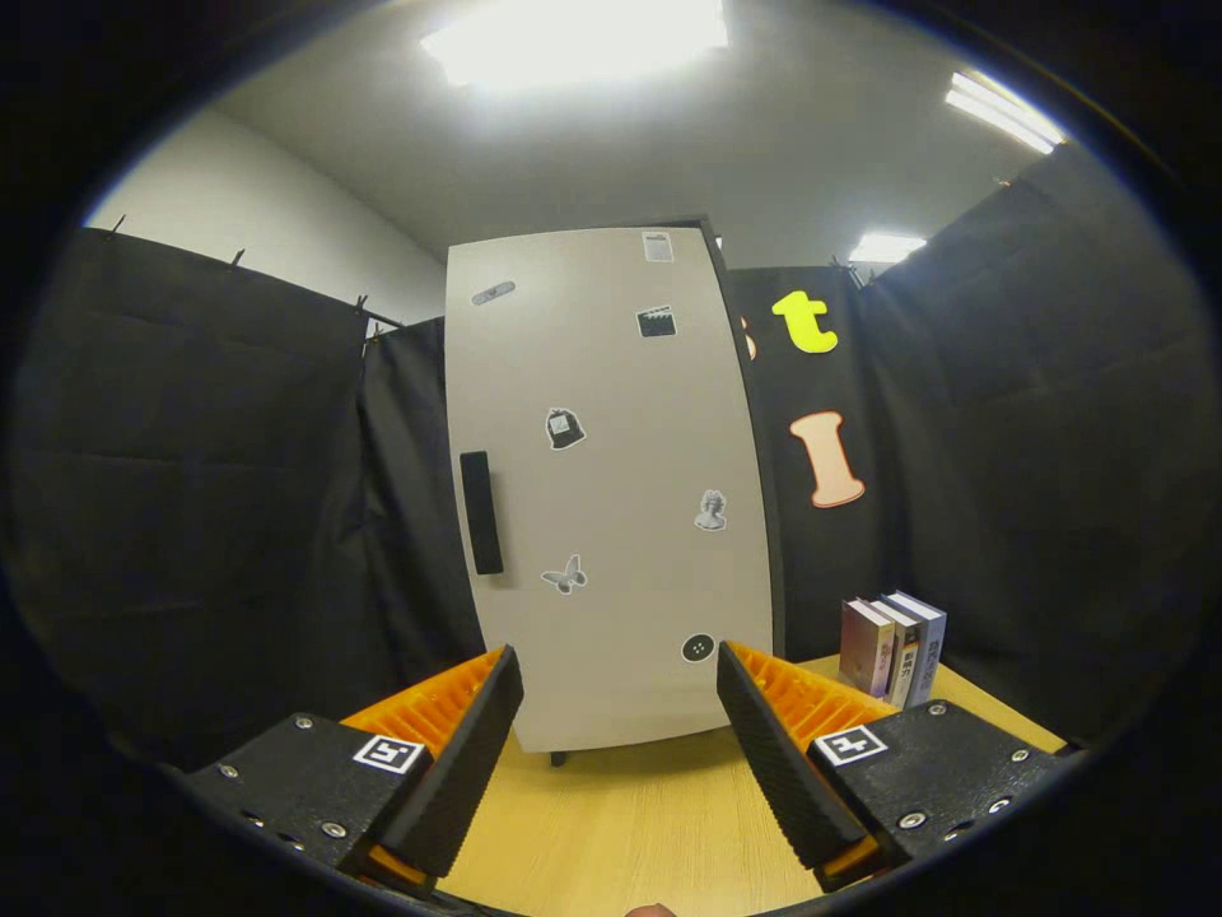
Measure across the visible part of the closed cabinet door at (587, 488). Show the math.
True size ~ 26.8 cm
Opposite edges: (460, 505), (759, 466)
Apparent size = sqrt((759 - 460)**2 + (505 - 466)**2) = 302 px
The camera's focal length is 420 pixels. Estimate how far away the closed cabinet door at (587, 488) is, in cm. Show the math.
Depth = focal length * true size / apparent size = 420 * 26.8 / 302 = 37.3 cm
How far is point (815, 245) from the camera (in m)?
2.352
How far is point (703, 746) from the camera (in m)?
0.529
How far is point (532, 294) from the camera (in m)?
0.367
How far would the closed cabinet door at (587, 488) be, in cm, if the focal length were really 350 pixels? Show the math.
Depth = focal length * true size / apparent size = 350 * 26.8 / 302 = 31.1 cm
